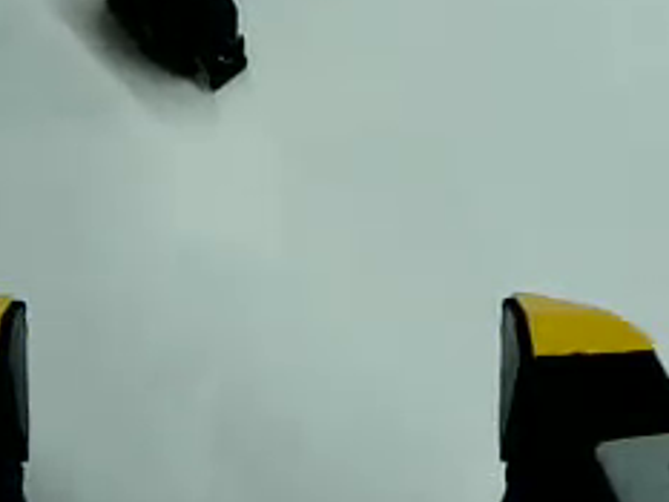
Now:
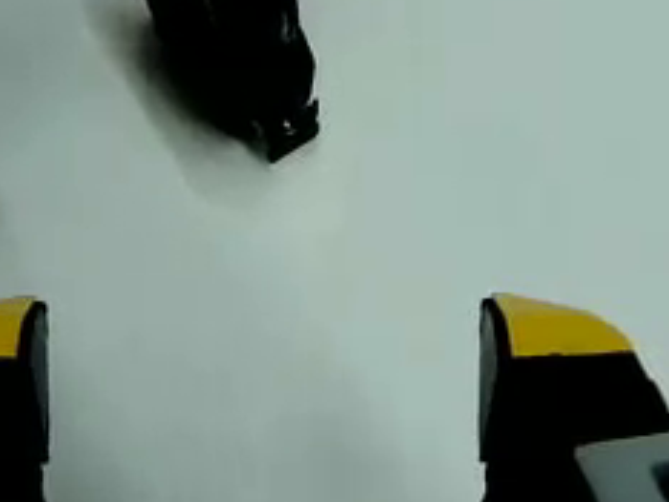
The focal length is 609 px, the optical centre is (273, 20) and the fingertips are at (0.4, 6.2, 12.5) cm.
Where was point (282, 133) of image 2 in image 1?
[219, 65]
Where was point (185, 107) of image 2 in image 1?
[138, 57]
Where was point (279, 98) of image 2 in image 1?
[212, 39]
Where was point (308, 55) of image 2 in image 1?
[231, 4]
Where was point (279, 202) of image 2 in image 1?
[224, 136]
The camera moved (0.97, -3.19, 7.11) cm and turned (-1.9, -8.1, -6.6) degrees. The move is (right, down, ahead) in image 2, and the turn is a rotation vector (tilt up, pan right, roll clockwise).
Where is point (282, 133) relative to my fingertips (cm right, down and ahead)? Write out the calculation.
In image 1: (219, 65)
Lens distortion: small
Corrected for the turn = (219, 65) rotated by (1.9, 8.1, 6.6) degrees = (301, 43)
Shift in y = 43 - 133 = -90 px
Pixels from centre = 43 - 20 = 23 px
Depth = (focal length * move down - pixels from centre * move ahead) / shift = (609 * (-3.19) - 23 * 7.11) / (-90) = (-1942.71 - 163.53) / (-90) = -2106.24 / (-90) = 23.4 cm
Right of the camera = (x - centre x) * depth / focal length = (282 - 273) * 23.4 / 609 = 0.3 cm
Down from the camera = (y - centre y) * depth / focal length = (133 - 20) * 23.4 / 609 = 4.3 cm
From the fingertips = (right, down, depth) - fingertips = (0.3, 4.3, 23.4) - (0.4, 6.2, 12.5) = (-0.1, -1.9, 10.9) cm
Is that point where the fingertips would close? no
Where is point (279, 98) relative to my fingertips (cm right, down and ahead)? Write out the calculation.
In image 1: (212, 39)
Lens distortion: small
Corrected for the turn = (212, 39) rotated by (1.9, 8.1, 6.6) degrees = (298, 17)
Shift in y = 17 - 98 = -81 px
Pixels from centre = 17 - 20 = -3 px
Depth = (focal length * move down - pixels from centre * move ahead) / shift = (609 * (-3.19) - (-3) * 7.11) / (-81) = (-1942.71 - (-21.33)) / (-81) = -1921.38 / (-81) = 23.7 cm
Right of the camera = (x - centre x) * depth / focal length = (279 - 273) * 23.7 / 609 = 0.2 cm
Down from the camera = (y - centre y) * depth / focal length = (98 - 20) * 23.7 / 609 = 3.0 cm
From the fingertips = (right, down, depth) - fingertips = (0.2, 3.0, 23.7) - (0.4, 6.2, 12.5) = (-0.2, -3.2, 11.2) cm
Is that point where the fingertips would close? no
